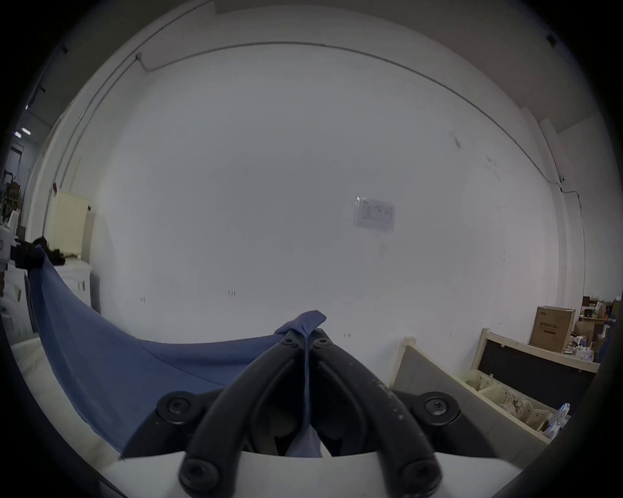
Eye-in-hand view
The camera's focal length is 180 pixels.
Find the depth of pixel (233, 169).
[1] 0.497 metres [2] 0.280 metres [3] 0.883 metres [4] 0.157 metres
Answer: 3
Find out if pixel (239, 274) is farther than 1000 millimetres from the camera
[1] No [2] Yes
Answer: 1
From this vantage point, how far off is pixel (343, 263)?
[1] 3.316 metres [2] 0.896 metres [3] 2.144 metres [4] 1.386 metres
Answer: 2
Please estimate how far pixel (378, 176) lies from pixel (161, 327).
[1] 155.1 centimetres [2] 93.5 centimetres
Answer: 1
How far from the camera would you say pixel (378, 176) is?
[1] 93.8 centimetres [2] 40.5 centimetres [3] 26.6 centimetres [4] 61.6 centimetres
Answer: 1
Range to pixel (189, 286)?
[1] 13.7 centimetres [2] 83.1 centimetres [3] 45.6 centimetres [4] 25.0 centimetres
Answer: 2
